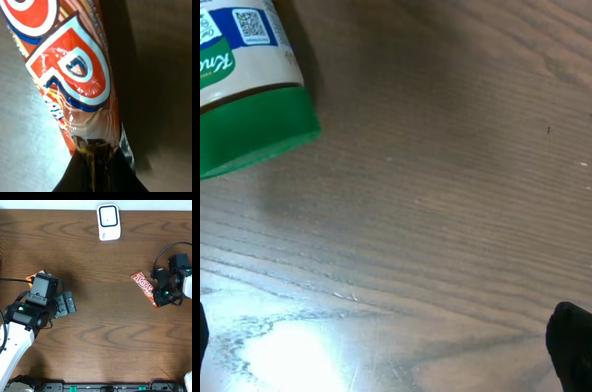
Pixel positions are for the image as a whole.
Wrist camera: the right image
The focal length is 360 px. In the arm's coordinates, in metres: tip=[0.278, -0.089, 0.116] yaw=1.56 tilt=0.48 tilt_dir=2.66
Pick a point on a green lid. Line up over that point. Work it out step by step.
Green lid: pixel (249, 133)
Where the gripper would land: (325, 243)
Gap right in the picture ≈ -0.038 m
Gap up in the picture ≈ 0.058 m
Picture right, in the arm's axes = (cos(yaw), sin(yaw)) = (cos(1.56), sin(1.56)) = (0.011, 1.000)
Picture up, in the arm's axes = (-sin(yaw), cos(yaw)) = (-1.000, 0.011)
Move = gap right · picture right + gap up · picture up = -0.038 · (0.011, 1.000) + 0.058 · (-1.000, 0.011) = (-0.058, -0.037) m
Goal = tip + move = (0.278, -0.089) + (-0.058, -0.037) = (0.220, -0.126) m
Distance to move = √((-0.058)² + (-0.037)²) = 0.069 m
Already lined up (within 0.02 m)? 0.069 ≥ 0.02, so no
